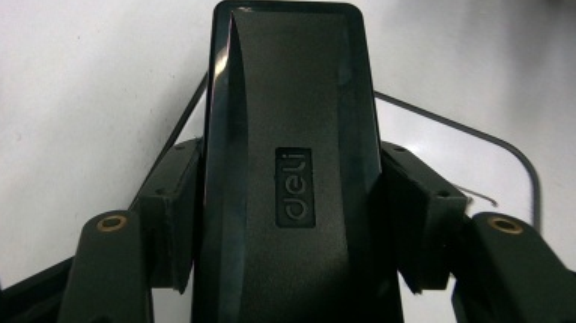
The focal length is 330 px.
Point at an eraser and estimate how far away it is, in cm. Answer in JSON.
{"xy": [288, 166], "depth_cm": 7.8}
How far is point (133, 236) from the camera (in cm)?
6.0
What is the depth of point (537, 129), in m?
0.166
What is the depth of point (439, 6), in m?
0.195
